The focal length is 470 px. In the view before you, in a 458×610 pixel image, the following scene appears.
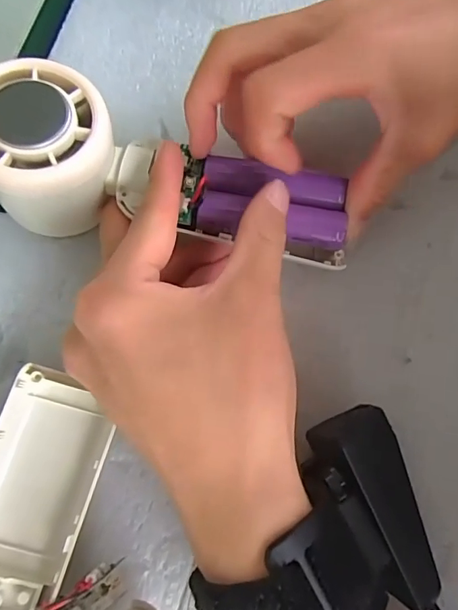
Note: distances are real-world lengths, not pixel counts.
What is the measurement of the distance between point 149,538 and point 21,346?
0.10m

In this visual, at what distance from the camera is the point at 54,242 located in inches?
8.89

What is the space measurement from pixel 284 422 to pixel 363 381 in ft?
0.26

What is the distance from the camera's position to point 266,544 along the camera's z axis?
13.9 centimetres

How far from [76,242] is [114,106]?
2.97 inches

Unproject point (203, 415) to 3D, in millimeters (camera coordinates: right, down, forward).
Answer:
(-7, 33, 147)

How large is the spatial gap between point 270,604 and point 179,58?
0.25 metres

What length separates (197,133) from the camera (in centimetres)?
19.9

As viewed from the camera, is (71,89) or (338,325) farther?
(338,325)

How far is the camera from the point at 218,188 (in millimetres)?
209

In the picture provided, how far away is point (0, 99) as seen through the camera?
0.607 ft

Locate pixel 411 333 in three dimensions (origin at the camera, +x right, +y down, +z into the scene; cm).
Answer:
(8.7, 1.3, 22.1)

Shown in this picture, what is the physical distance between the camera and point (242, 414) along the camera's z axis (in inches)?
5.88

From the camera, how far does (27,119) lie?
190 millimetres

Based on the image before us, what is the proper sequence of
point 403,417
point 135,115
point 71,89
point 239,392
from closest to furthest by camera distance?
point 239,392 < point 71,89 < point 403,417 < point 135,115

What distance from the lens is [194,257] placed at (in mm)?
220

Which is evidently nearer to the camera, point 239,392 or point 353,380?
point 239,392

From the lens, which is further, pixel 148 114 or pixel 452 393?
pixel 148 114

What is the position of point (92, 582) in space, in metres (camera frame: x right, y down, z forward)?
(-0.048, 0.099, 0.177)

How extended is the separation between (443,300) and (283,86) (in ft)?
0.41

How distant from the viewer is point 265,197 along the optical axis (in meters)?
0.18

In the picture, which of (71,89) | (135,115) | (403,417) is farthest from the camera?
(135,115)

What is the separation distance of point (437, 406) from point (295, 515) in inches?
4.04
